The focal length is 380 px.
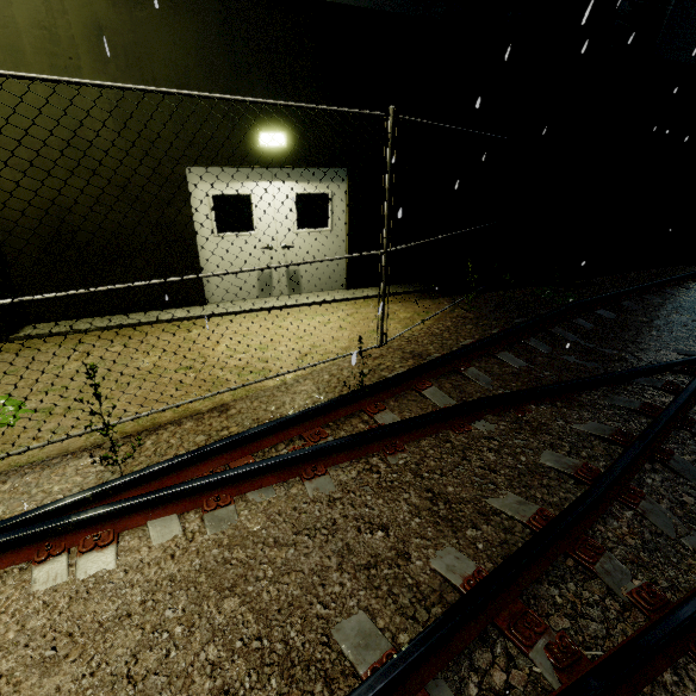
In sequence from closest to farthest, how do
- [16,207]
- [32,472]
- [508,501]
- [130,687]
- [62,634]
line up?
[130,687] → [62,634] → [508,501] → [32,472] → [16,207]

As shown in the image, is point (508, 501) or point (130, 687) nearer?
point (130, 687)

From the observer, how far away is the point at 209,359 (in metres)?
5.60

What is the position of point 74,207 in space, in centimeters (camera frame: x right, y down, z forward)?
(-443, -227, 617)

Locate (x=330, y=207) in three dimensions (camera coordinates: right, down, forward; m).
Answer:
(-0.36, -2.87, 7.82)

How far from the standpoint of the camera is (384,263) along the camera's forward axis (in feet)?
17.2

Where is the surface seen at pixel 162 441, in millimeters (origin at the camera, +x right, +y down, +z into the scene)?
(-1806, 910, 3707)

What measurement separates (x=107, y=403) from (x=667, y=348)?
7.48 meters

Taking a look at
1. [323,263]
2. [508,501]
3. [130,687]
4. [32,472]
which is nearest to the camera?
[130,687]

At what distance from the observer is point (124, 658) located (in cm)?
201

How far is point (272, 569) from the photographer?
8.08ft

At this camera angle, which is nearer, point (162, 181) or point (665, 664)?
point (665, 664)

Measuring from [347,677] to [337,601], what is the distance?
1.27 feet

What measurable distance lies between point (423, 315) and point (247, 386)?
389cm

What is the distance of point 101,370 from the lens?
528 centimetres

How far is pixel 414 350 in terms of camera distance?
5.45m

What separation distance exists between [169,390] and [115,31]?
5.31 meters

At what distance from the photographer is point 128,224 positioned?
654cm

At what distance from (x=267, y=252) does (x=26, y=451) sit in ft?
17.2

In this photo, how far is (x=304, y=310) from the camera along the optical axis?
761 cm

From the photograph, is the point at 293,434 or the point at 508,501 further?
the point at 293,434

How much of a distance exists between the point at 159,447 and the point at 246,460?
3.16 ft

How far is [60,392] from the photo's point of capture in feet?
15.5
